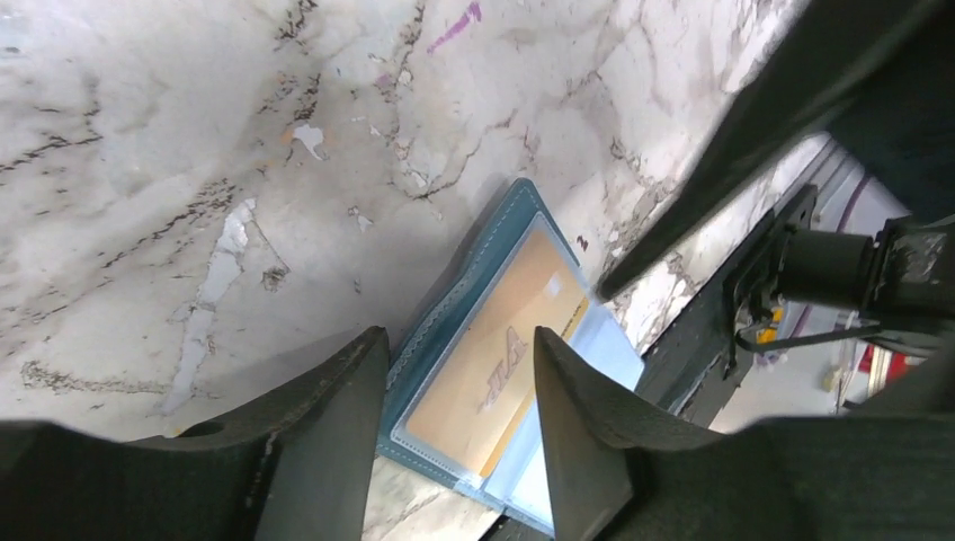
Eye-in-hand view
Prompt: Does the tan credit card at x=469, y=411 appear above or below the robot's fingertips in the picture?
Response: below

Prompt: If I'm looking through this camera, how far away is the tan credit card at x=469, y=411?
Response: 17.6 cm

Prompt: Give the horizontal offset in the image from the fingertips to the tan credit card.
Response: right: 0.2 cm

